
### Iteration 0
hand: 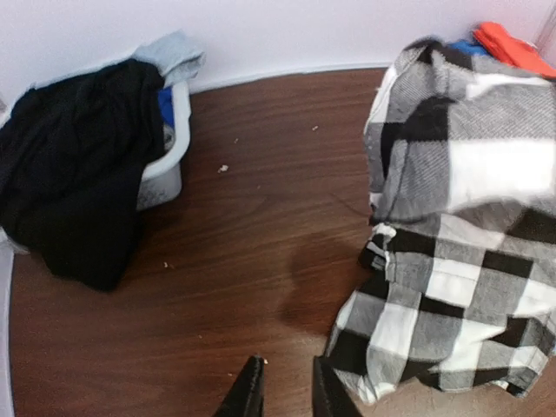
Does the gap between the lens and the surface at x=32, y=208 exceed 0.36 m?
nope
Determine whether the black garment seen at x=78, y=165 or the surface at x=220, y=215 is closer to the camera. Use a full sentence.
Between the surface at x=220, y=215 and the black garment seen at x=78, y=165, the nearer to the camera turns out to be the black garment seen at x=78, y=165.
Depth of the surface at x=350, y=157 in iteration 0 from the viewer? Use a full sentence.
The surface at x=350, y=157 in iteration 0 appears at a camera distance of 0.376 m.

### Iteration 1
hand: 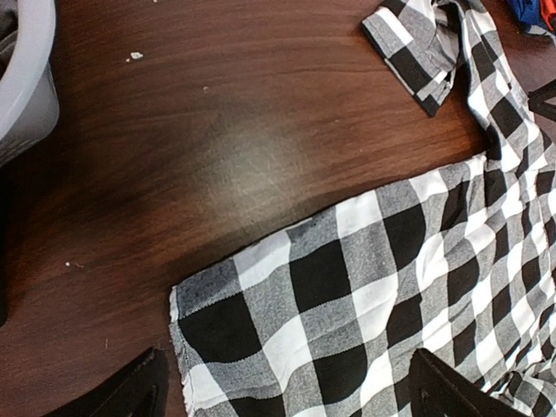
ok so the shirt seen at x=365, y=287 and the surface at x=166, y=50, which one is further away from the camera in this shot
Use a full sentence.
Between the shirt seen at x=365, y=287 and the surface at x=166, y=50, the more distant from the lens is the shirt seen at x=365, y=287.
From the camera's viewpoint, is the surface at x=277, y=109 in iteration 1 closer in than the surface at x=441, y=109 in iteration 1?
yep

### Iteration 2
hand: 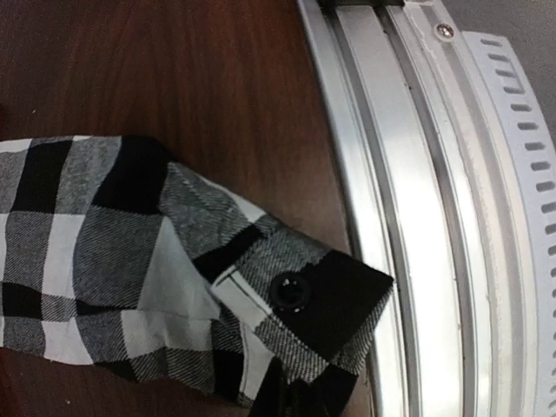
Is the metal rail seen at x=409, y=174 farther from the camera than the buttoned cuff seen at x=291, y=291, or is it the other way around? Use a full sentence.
Seen from the camera, of the metal rail seen at x=409, y=174 and the buttoned cuff seen at x=291, y=291 the further one is the metal rail.
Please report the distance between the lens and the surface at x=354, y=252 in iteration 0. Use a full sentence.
The estimated depth of the surface at x=354, y=252 in iteration 0 from the camera is 0.317 m.
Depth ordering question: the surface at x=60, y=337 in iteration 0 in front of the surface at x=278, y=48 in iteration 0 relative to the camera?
yep
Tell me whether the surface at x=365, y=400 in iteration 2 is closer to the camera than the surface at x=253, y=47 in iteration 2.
yep
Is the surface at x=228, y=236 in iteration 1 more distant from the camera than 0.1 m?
yep
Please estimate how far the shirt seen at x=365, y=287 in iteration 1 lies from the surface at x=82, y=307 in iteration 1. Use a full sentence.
A string stretched from the shirt seen at x=365, y=287 in iteration 1 to the surface at x=82, y=307 in iteration 1 would measure 0.194 m.
